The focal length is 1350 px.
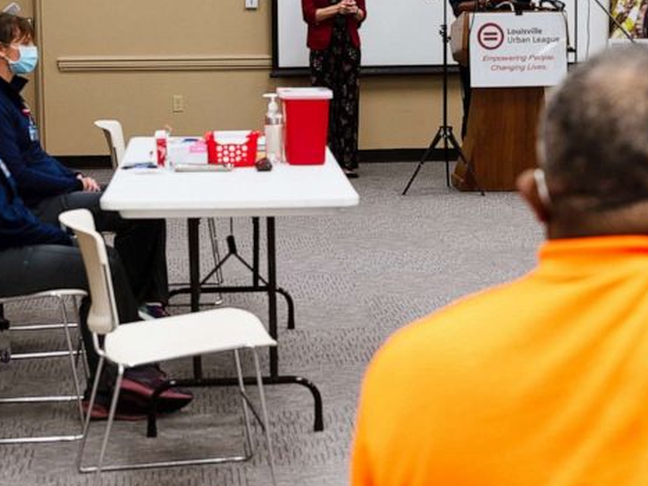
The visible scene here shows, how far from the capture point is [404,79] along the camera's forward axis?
924cm

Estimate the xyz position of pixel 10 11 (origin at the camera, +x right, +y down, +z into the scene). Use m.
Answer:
(-1.16, -0.86, 5.00)

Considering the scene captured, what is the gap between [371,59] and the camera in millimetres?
9164

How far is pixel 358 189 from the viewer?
321 inches

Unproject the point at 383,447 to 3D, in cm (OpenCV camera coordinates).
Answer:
(5, 15, 103)

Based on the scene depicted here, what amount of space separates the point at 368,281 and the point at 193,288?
1.62 metres

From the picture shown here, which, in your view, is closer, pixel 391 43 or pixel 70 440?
pixel 70 440

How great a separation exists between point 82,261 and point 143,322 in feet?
1.77

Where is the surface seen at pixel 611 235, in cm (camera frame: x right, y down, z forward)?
(21, -1, 100)

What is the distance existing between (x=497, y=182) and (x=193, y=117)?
2.36 m

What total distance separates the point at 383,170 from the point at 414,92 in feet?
2.18

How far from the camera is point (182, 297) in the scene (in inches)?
216

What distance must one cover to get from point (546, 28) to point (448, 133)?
2.82 ft

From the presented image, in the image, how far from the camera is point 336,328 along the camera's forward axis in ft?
16.5

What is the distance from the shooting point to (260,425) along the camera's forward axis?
13.2 feet

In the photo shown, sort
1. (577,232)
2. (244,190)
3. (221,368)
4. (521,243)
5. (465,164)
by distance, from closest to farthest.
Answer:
(577,232), (244,190), (221,368), (521,243), (465,164)

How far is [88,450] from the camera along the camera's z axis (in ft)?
12.6

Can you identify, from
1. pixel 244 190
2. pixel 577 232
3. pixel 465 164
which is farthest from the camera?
pixel 465 164

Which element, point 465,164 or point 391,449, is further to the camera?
point 465,164

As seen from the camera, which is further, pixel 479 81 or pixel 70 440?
pixel 479 81

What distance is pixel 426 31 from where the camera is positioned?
9.13m

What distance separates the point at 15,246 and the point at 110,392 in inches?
20.4

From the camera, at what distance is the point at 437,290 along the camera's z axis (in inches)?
220
